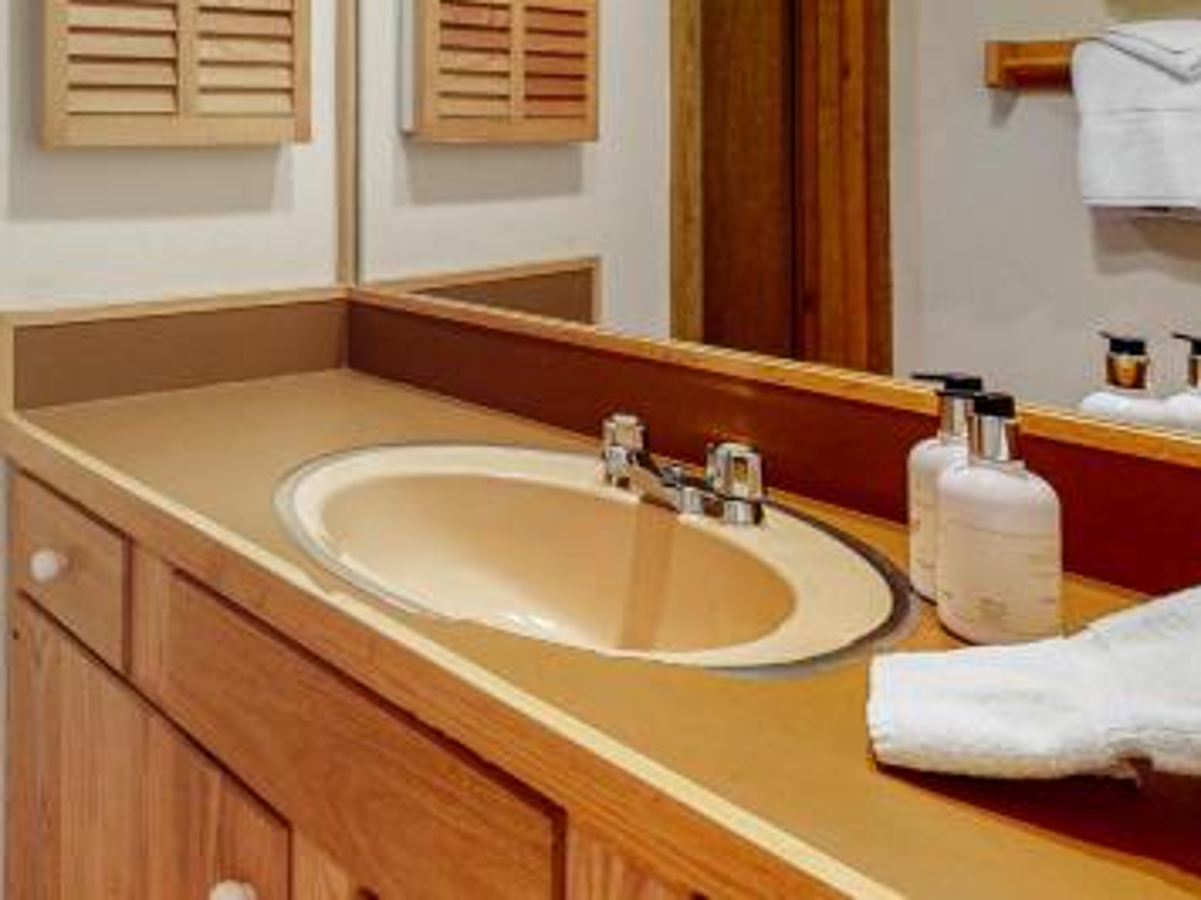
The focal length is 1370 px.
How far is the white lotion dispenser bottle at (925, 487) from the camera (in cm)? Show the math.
Edge pixels: (950, 373), (930, 601)
True size ≈ 16.9 cm
Size in pixels = √((950 - 930)² + (601 - 373)²) = 229 px
Distance from the camera = focal length · true size / size in pixels = 1370 · 16.9 / 229 = 101.1 cm
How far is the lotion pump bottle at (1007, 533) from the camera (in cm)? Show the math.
Edge pixels: (1000, 392), (999, 644)
True size ≈ 16.2 cm
Size in pixels = √((1000 - 999)² + (644 - 392)²) = 252 px
Distance from the camera = focal length · true size / size in pixels = 1370 · 16.2 / 252 = 88.1 cm
